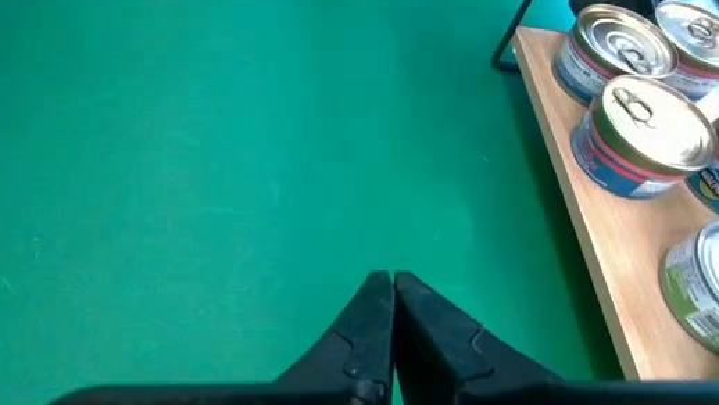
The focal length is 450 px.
Compare the depth of the shelved tins located at (650, 129) and the spot at (174, 298); which is closer to the camera?
(A) the spot at (174, 298)
(B) the shelved tins located at (650, 129)
(A)

Compare the depth of the spot at (267, 253) and the spot at (562, 122); which is closer to the camera?
(A) the spot at (562, 122)
(B) the spot at (267, 253)
(B)

Compare the depth of the spot at (619, 251) and the spot at (561, 126); which is closer to the camera?
(A) the spot at (561, 126)
(B) the spot at (619, 251)
(B)

Quick check: how far is the spot at (174, 298) from the shelved tins located at (650, 129)?
(A) 52.3 centimeters
(B) 33.4 centimeters
(B)

How far does the camera sit from the spot at (703, 201)?
(A) 20.4 centimeters
(B) 58.1 centimeters
(C) 34.5 centimeters
(C)

What's the range from the camera to the spot at (619, 248)?
(A) 19.5 centimeters
(B) 30.2 centimeters
(B)

